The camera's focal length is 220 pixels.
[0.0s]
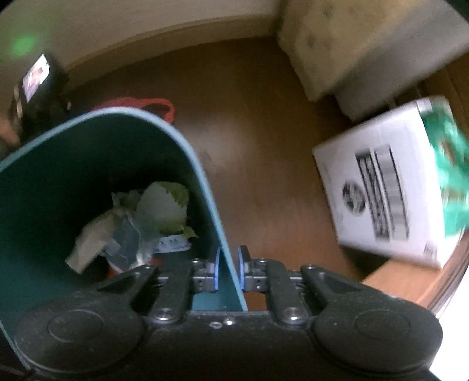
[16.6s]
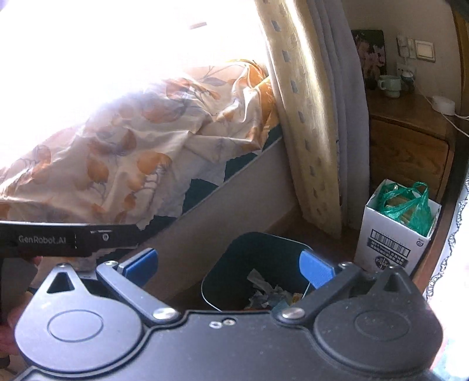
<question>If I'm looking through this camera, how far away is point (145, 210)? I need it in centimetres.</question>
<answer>46 cm.</answer>
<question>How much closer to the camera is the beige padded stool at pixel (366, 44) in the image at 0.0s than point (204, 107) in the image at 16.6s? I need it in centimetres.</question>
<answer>28 cm.</answer>
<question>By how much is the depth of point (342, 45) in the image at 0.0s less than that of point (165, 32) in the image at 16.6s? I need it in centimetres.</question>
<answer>49 cm.</answer>
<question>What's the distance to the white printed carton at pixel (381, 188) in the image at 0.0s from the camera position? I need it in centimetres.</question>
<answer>27 cm.</answer>
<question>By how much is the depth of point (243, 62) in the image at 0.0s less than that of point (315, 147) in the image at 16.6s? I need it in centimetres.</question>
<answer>16 cm.</answer>
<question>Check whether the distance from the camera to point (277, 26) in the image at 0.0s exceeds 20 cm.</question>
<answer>Yes.</answer>
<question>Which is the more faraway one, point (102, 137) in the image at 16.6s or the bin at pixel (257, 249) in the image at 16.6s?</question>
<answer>The bin at pixel (257, 249) in the image at 16.6s.</answer>
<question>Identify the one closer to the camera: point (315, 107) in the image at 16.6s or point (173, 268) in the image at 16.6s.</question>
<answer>Point (315, 107) in the image at 16.6s.</answer>
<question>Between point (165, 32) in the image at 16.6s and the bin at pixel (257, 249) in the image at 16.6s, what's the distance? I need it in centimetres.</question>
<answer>98 cm.</answer>
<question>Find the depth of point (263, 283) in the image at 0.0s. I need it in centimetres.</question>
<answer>9 cm.</answer>
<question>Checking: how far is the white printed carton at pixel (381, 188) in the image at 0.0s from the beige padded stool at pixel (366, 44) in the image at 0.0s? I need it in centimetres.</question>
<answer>22 cm.</answer>
